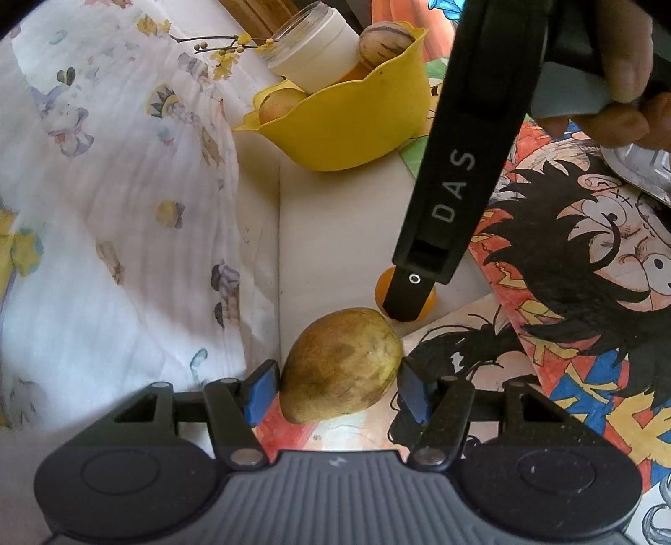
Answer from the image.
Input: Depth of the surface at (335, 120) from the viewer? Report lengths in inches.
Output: roughly 8.7 inches
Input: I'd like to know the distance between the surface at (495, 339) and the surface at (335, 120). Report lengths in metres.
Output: roughly 0.197 metres
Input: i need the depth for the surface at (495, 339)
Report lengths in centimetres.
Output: roughly 14.8 centimetres
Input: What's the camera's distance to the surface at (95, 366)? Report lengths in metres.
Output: roughly 0.063 metres
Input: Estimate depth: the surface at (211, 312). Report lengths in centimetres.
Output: roughly 14.3 centimetres
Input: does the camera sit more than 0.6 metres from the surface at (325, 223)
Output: no
